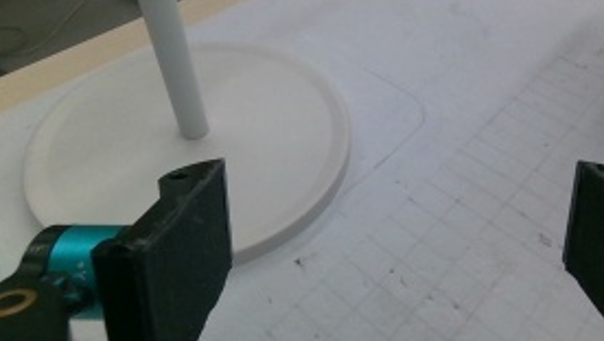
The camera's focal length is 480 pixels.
The distance from the surface at (314, 121) to the surface at (27, 110) is 20.9cm.
Going straight from the surface at (152, 228) to the surface at (598, 237) covers 8.1cm.
The camera's distance to the surface at (296, 154) is greater than its distance to the surface at (152, 228) by 23.4cm.
The surface at (598, 237) sits 8.6cm from the camera.
